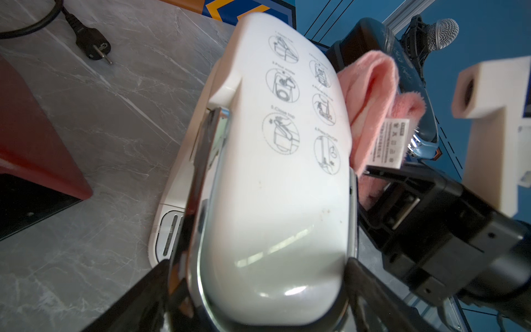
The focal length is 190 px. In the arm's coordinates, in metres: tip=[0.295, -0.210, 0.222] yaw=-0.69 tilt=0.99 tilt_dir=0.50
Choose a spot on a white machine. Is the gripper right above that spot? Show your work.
White machine: pixel (273, 239)
Spot straight below the gripper: (259, 268)
Offset right in the picture ≈ -0.009 m (measured in the arm's xy plane; from this camera angle, the point appears right of the landing spot)
Offset up in the picture ≈ 0.012 m
Picture right, in the arm's axes = (cos(yaw), sin(yaw)) = (cos(-0.69), sin(-0.69)) = (0.771, -0.637)
Picture up, in the arm's axes = (-sin(yaw), cos(yaw)) = (0.637, 0.771)
Move = offset right · picture right + offset up · picture up = -0.009 · (0.771, -0.637) + 0.012 · (0.637, 0.771) = (0.001, 0.015) m
New position = tip + move = (0.295, -0.210) + (0.001, 0.015) = (0.296, -0.195) m
Length of the move = √(0.001² + 0.015²) = 0.015 m
Lined up (within 0.02 m)? 0.015 < 0.02, so yes
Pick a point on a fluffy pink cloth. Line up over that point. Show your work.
Fluffy pink cloth: pixel (375, 101)
Spot straight below the gripper: (259, 268)
Offset right in the picture ≈ 0.076 m
Offset up in the picture ≈ 0.103 m
Picture right, in the arm's axes = (cos(yaw), sin(yaw)) = (cos(-0.69), sin(-0.69)) = (0.771, -0.637)
Picture up, in the arm's axes = (-sin(yaw), cos(yaw)) = (0.637, 0.771)
Move = offset right · picture right + offset up · picture up = 0.076 · (0.771, -0.637) + 0.103 · (0.637, 0.771) = (0.124, 0.031) m
New position = tip + move = (0.295, -0.210) + (0.124, 0.031) = (0.419, -0.179) m
Length of the move = √(0.124² + 0.031²) = 0.128 m
Lined up before moving (within 0.02 m)? 0.128 ≥ 0.02, so no
